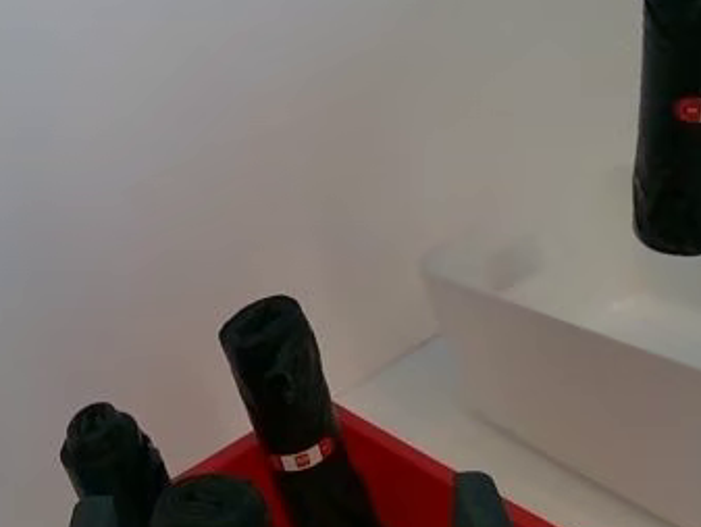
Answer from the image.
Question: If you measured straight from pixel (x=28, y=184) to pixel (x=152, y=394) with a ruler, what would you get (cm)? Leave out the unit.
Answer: 16.7

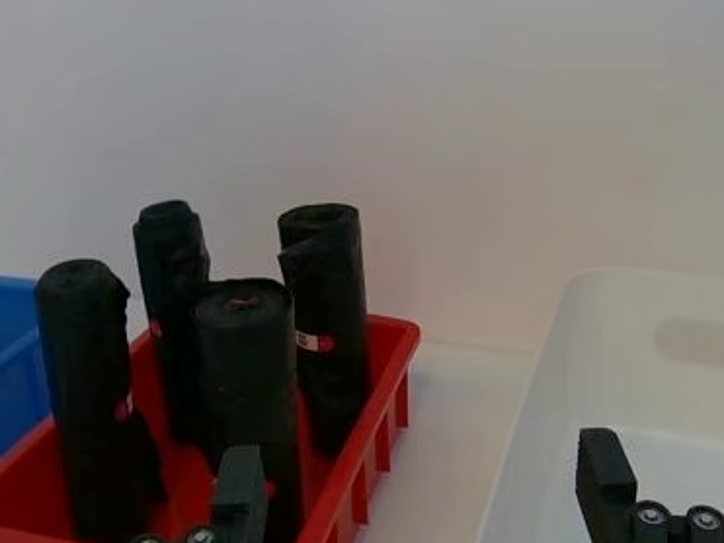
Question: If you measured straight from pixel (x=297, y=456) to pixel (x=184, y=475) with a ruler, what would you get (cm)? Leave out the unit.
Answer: 14.3

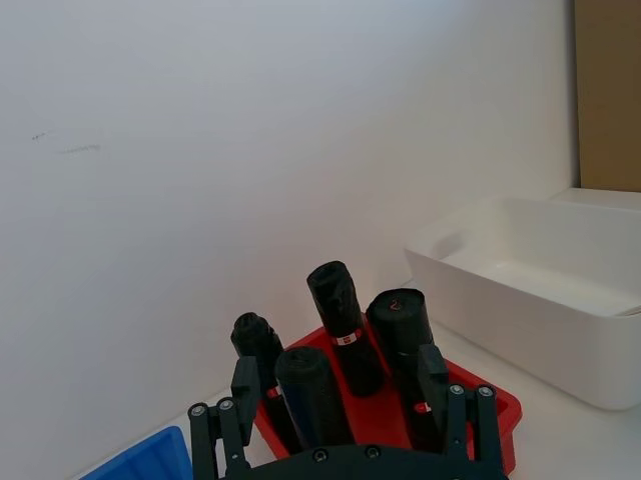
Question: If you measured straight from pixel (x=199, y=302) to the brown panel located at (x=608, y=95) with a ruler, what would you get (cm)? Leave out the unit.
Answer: 79.9

